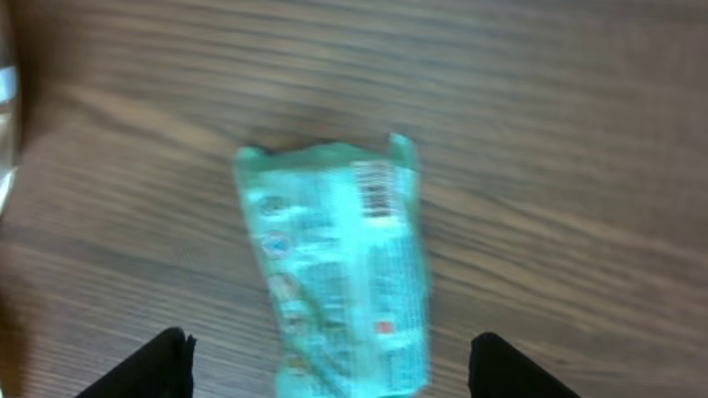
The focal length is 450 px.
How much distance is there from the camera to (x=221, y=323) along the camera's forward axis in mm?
218

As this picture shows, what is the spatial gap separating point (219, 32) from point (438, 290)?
162 millimetres

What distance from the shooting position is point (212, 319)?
0.22m

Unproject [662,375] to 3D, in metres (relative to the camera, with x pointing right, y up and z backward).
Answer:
(0.163, -0.093, -0.239)

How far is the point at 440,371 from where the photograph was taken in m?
0.23

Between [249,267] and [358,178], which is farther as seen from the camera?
[249,267]

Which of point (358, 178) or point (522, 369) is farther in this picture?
point (358, 178)

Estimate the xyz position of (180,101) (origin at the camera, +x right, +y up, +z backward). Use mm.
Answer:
(-81, 45, -203)

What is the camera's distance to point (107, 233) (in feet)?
0.68

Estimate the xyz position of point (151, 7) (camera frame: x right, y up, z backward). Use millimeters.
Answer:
(-92, 87, -197)

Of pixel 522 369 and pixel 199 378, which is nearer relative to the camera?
pixel 522 369

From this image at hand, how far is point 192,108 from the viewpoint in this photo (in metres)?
0.20

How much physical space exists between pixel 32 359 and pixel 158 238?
8.8cm

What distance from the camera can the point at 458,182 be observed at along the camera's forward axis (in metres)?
0.22

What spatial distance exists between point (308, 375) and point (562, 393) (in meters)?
0.14

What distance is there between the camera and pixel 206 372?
0.22 meters

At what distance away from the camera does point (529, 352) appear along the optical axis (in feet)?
0.76

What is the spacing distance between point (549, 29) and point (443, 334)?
0.16m

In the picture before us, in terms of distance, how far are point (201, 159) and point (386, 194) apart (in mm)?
89

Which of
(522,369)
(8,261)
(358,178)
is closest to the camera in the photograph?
(522,369)

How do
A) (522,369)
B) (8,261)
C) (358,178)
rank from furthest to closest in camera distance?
1. (8,261)
2. (358,178)
3. (522,369)

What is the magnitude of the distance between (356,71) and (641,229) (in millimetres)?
164

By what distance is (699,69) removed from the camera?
21.9 cm
